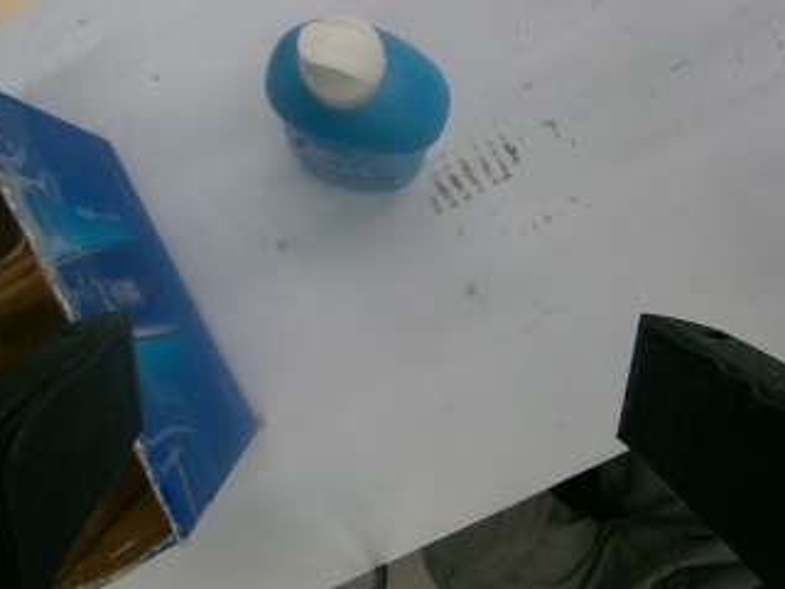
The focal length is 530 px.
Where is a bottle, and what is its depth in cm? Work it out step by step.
Location: (359, 104)
Edge pixels: (270, 62), (432, 143)
Apparent size = sqrt((432 - 270)^2 + (143 - 62)^2) = 181 px
Actual size: about 8.1 cm
Depth = focal length * actual size / apparent size = 530 * 8.1 / 181 = 23.7 cm
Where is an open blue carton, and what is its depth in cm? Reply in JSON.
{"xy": [87, 281], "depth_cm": 26.9}
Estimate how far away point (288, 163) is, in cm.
39.6
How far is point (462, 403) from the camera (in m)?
0.403
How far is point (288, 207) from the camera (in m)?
0.398
